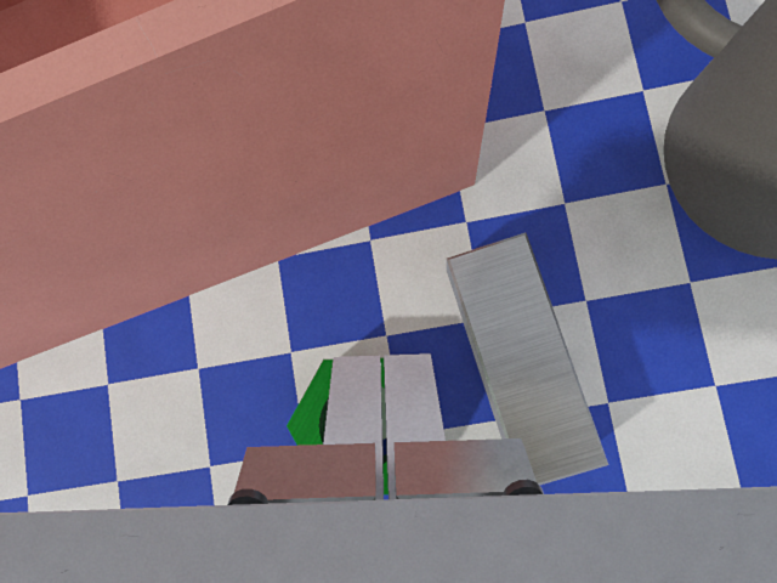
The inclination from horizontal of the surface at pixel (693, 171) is 90°.
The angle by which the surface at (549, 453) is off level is 0°.
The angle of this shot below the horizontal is 81°.
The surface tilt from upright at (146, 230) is 0°.
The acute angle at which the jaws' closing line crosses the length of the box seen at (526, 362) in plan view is 75°.
